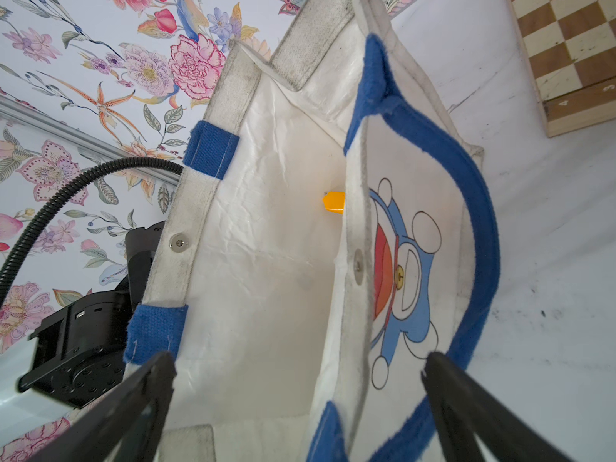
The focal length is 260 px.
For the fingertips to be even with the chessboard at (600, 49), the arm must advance 194mm.
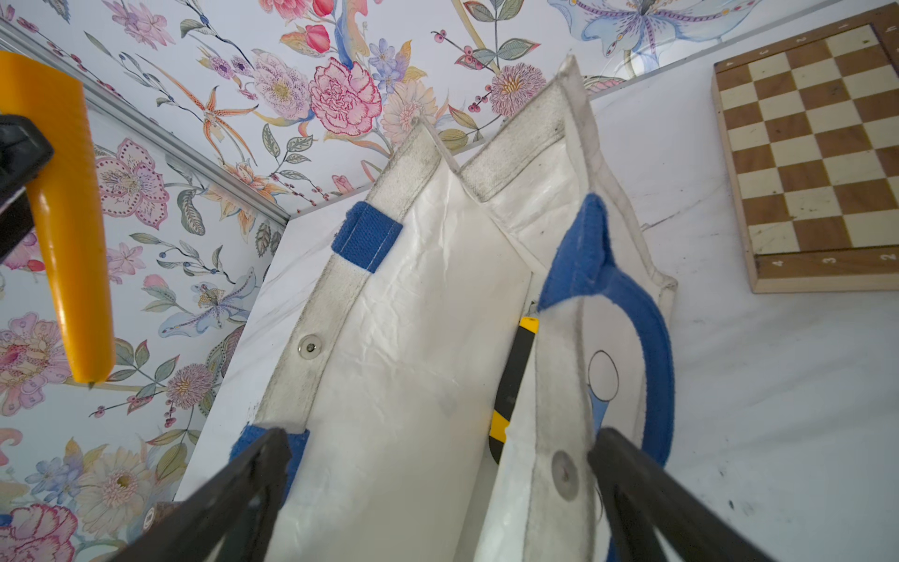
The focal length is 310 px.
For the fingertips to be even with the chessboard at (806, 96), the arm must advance 253mm.
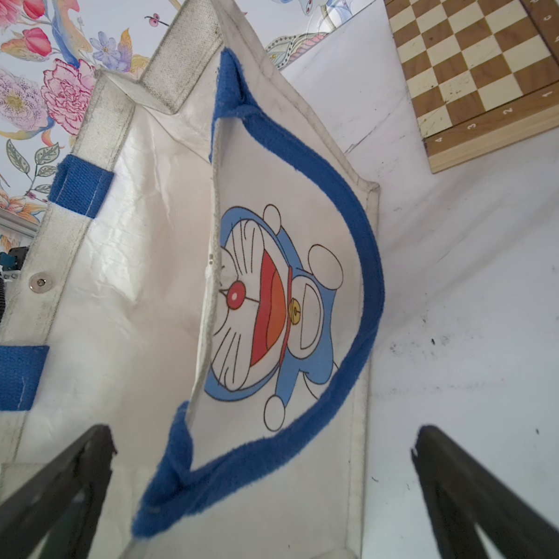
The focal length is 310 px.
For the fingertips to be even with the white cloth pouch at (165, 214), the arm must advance 215mm.
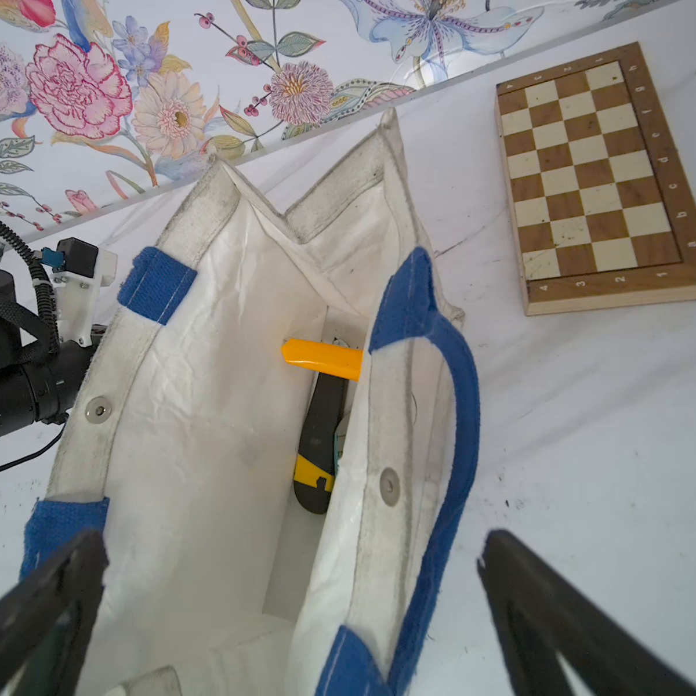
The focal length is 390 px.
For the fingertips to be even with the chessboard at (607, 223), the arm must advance 270mm.
